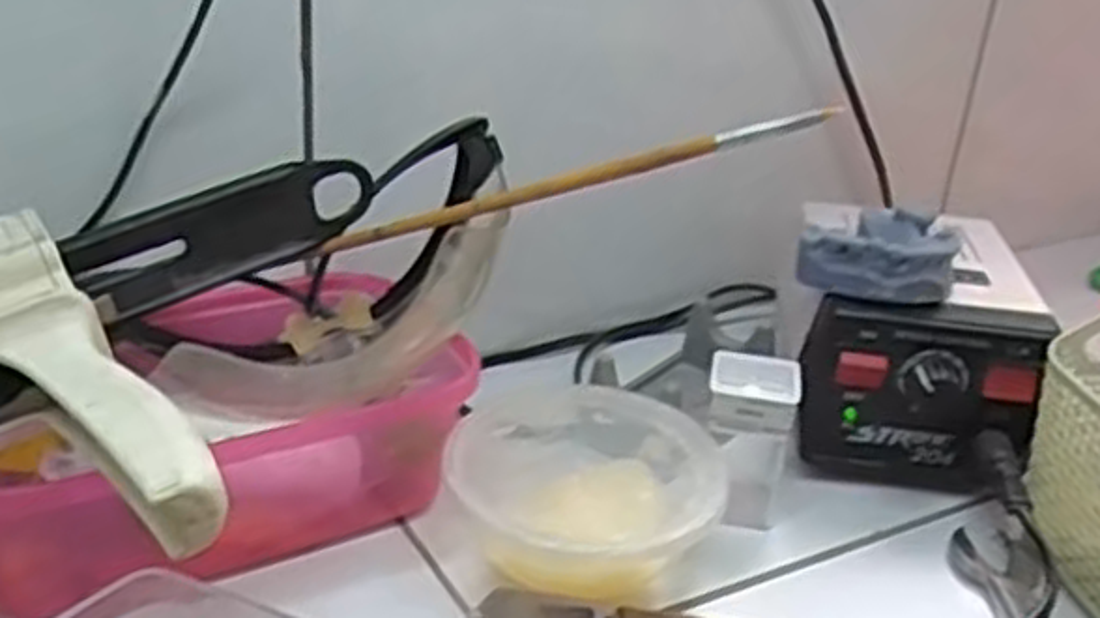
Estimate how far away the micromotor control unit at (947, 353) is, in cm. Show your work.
Edges: (943, 218), (943, 490)
True span parallel to the image plane ≈ 12.4 cm
Span in pixels = 490 - 218 = 272 px
Focal length ≈ 1170 px
Distance from the camera = focal length × true span / span in pixels = 1170 × 12.4 / 272 = 53.3 cm
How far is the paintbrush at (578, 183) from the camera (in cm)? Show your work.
Edges: (317, 250), (842, 110)
True span parallel to the image plane ≈ 19.8 cm
Span in pixels = √((842 - 317)² + (250 - 110)²) = 543 px
Distance from the camera = focal length × true span / span in pixels = 1170 × 19.8 / 543 = 42.7 cm
